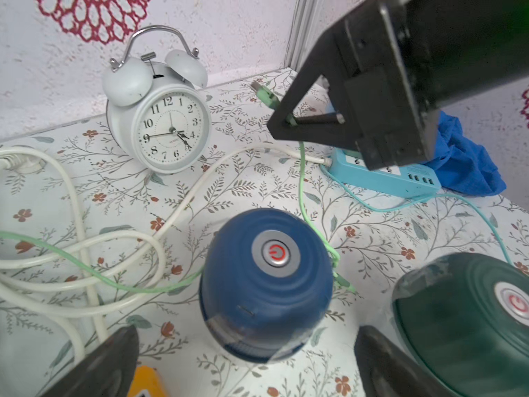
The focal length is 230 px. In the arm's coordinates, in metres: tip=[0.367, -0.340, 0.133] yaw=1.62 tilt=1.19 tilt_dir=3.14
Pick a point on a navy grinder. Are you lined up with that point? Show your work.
Navy grinder: pixel (266, 285)
Going straight down, the gripper lands at: (233, 380)
Error right in the picture ~ 0.009 m
Error up in the picture ~ 0.028 m
Picture right, in the arm's axes = (cos(yaw), sin(yaw)) = (cos(1.62), sin(1.62)) = (-0.049, 0.999)
Picture up, in the arm's axes = (-sin(yaw), cos(yaw)) = (-0.999, -0.049)
Move = error right * picture right + error up * picture up = 0.009 * (-0.049, 0.999) + 0.028 * (-0.999, -0.049) = (-0.028, 0.008) m
Target = tip + move = (0.367, -0.340) + (-0.028, 0.008) = (0.339, -0.332) m
Length of the move = sqrt((-0.028)**2 + 0.008**2) = 0.029 m
Lined up (within 0.02 m)? 0.029 >= 0.02, so no
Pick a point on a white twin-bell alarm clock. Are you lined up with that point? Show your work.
White twin-bell alarm clock: pixel (159, 119)
Going straight down, the gripper lands at: (233, 380)
Error right in the picture ~ -0.092 m
Error up in the picture ~ 0.198 m
Picture right, in the arm's axes = (cos(yaw), sin(yaw)) = (cos(1.62), sin(1.62)) = (-0.049, 0.999)
Picture up, in the arm's axes = (-sin(yaw), cos(yaw)) = (-0.999, -0.049)
Move = error right * picture right + error up * picture up = -0.092 * (-0.049, 0.999) + 0.198 * (-0.999, -0.049) = (-0.193, -0.102) m
Target = tip + move = (0.367, -0.340) + (-0.193, -0.102) = (0.174, -0.442) m
Length of the move = sqrt((-0.193)**2 + (-0.102)**2) = 0.218 m
Lined up (within 0.02 m)? 0.218 >= 0.02, so no
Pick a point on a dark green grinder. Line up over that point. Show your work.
Dark green grinder: pixel (483, 335)
Going straight down, the gripper lands at: (233, 380)
Error right in the picture ~ 0.138 m
Error up in the picture ~ 0.011 m
Picture right, in the arm's axes = (cos(yaw), sin(yaw)) = (cos(1.62), sin(1.62)) = (-0.049, 0.999)
Picture up, in the arm's axes = (-sin(yaw), cos(yaw)) = (-0.999, -0.049)
Move = error right * picture right + error up * picture up = 0.138 * (-0.049, 0.999) + 0.011 * (-0.999, -0.049) = (-0.018, 0.137) m
Target = tip + move = (0.367, -0.340) + (-0.018, 0.137) = (0.349, -0.203) m
Length of the move = sqrt((-0.018)**2 + 0.137**2) = 0.138 m
Lined up to begin with (within 0.02 m)? 0.138 >= 0.02, so no
